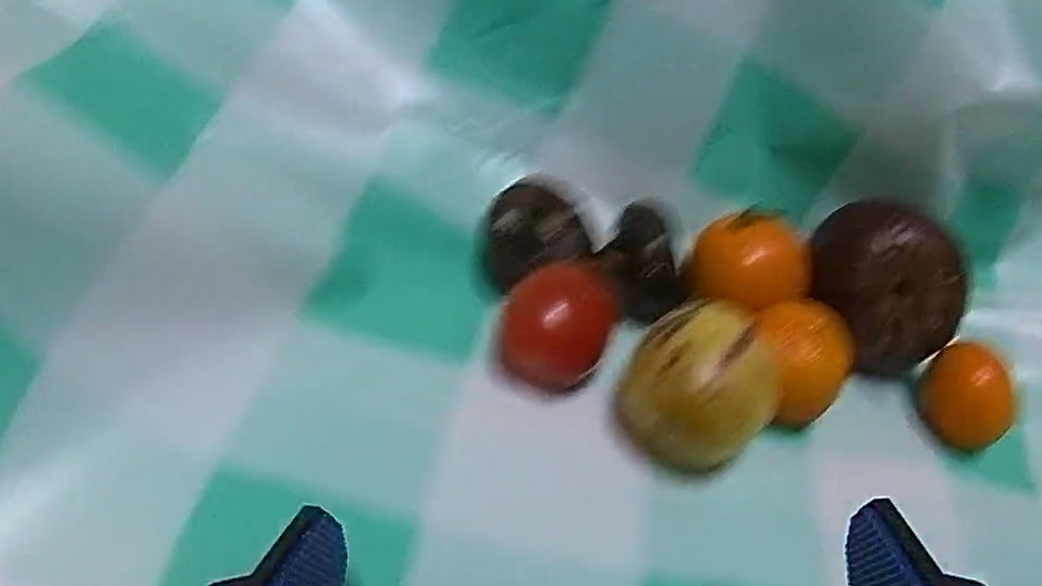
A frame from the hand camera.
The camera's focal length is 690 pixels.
### Is the red tomato near (555, 326) narrower than 0.06 m or not? Reply YES or NO.
YES

### For the red tomato near (555, 326), the stationary target, which direction must the large dark brown fruit near (890, 284) be moved horizontally in the image?
left

### What 3D move in camera directions (left/right, up/down, forward/back) takes the large dark brown fruit near (890, 284) to the position of the green-and-white checked cloth near (154, 128)? No need to be exact.
left by 0.23 m, up by 0.04 m, back by 0.06 m

### Which way in the image, up or down, should the robot move the green-and-white checked cloth near (154, 128) to put it at the red tomato near (555, 326)?
down

